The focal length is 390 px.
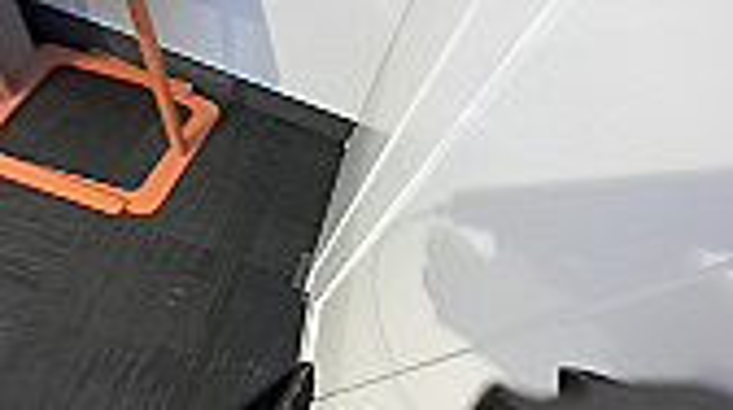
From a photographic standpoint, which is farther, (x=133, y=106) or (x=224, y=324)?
(x=133, y=106)

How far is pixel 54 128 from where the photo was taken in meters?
1.027

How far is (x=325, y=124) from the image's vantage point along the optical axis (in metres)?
1.287

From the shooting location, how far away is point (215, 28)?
1077mm

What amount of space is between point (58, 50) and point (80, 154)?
0.400 meters

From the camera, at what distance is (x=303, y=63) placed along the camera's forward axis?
3.671 feet

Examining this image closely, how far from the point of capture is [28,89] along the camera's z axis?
3.474 ft

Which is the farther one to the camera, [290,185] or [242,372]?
[290,185]

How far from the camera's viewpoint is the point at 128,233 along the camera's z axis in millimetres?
954

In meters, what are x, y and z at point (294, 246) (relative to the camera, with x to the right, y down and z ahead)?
(-0.184, 0.084, 1.076)

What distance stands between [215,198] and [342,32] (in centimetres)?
56.1

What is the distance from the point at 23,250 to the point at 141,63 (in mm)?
644

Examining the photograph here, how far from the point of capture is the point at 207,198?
1.067 metres

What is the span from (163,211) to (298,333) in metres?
0.469

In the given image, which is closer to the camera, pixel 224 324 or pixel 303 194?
pixel 224 324

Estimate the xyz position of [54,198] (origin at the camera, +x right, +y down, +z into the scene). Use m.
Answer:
(-0.742, -0.042, 0.939)

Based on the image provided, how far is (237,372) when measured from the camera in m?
0.885
